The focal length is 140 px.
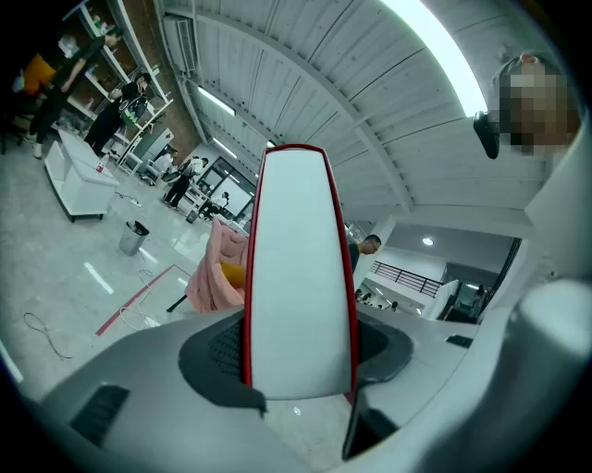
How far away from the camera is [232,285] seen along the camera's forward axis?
41.04 inches

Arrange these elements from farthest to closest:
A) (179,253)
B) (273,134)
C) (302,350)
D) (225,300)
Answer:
(273,134)
(179,253)
(225,300)
(302,350)

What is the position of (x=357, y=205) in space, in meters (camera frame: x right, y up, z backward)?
(1.503, 0.746, -3.193)

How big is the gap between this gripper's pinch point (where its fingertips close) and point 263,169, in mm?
116

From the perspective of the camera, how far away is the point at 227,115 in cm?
296.1

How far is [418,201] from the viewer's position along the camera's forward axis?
180.8 centimetres

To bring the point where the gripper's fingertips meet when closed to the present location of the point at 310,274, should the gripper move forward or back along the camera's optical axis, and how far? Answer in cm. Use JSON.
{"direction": "back", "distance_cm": 2.9}

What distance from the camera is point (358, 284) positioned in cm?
209.8

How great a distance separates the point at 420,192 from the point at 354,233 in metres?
1.250

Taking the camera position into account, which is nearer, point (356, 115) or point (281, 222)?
point (281, 222)

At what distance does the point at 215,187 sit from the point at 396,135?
5.679m

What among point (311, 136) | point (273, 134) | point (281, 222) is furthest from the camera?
point (273, 134)

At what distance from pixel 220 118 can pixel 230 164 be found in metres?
1.889

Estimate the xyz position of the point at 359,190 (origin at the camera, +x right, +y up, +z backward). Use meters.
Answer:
(1.340, 0.959, -2.716)

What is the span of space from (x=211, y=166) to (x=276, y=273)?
643.7cm

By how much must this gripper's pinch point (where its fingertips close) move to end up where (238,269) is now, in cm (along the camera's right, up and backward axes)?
(-49.0, -22.6, -98.5)

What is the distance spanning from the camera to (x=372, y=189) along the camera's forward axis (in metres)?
2.425

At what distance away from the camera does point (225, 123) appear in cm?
338.2

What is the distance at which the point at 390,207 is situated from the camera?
2348mm

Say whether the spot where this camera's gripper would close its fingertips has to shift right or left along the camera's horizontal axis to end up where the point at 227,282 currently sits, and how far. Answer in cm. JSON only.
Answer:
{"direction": "left", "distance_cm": 43.1}

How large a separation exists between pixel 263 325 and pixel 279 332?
0.41 inches

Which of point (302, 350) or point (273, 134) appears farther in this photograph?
point (273, 134)

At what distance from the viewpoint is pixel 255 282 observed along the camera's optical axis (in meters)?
0.083

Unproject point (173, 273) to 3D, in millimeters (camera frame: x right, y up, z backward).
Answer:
(-1380, -429, -1242)

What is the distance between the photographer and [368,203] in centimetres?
284.1

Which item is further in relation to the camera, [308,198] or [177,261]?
[177,261]

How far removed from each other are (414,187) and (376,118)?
1.163 m
